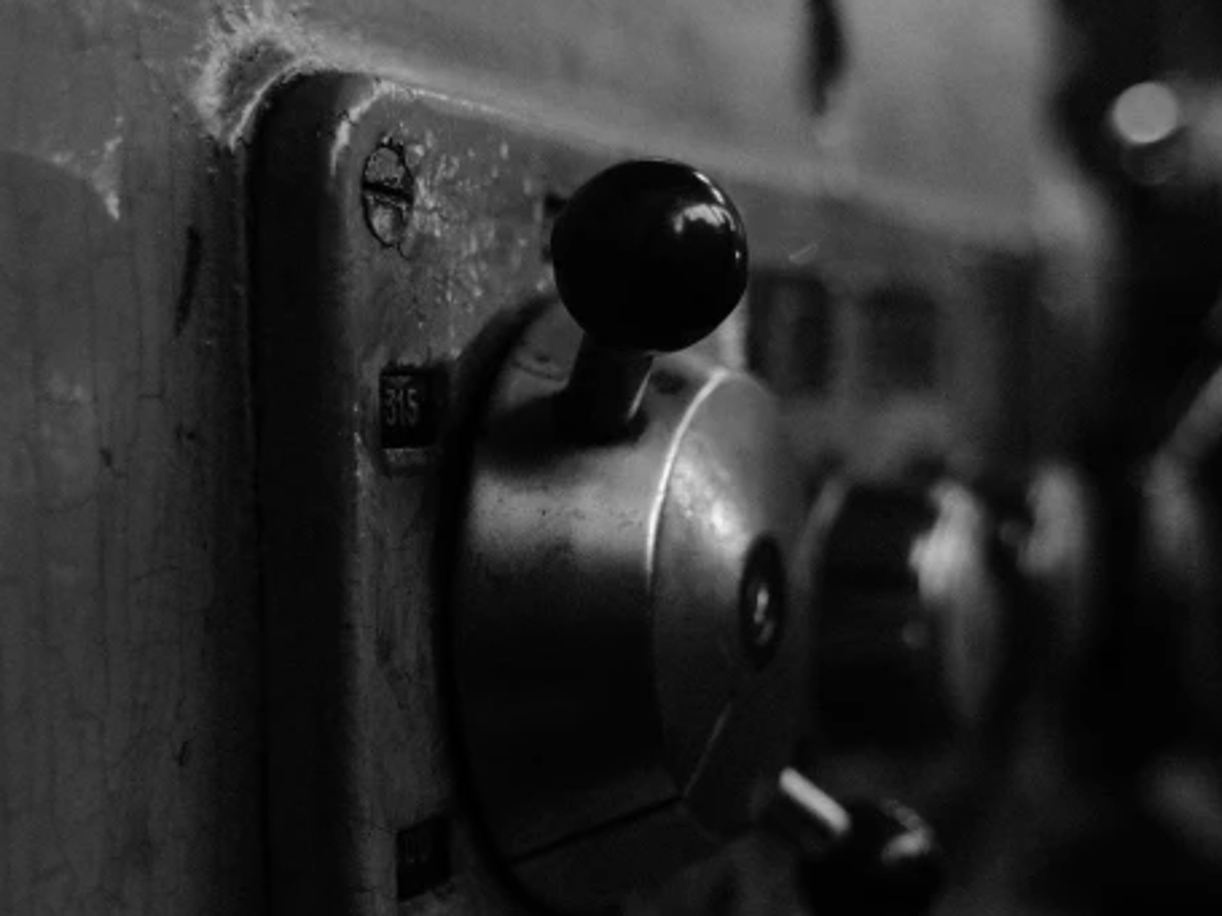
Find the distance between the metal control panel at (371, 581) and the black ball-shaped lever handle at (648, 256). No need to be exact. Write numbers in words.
seven centimetres
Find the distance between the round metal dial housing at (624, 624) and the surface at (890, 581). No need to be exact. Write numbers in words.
sixteen centimetres
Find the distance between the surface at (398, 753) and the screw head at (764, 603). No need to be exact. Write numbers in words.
eight centimetres
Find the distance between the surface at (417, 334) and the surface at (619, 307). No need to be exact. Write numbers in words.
four centimetres
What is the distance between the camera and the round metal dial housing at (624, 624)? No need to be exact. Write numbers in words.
forty-eight centimetres
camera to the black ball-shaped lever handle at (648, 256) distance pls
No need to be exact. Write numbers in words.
forty-five centimetres
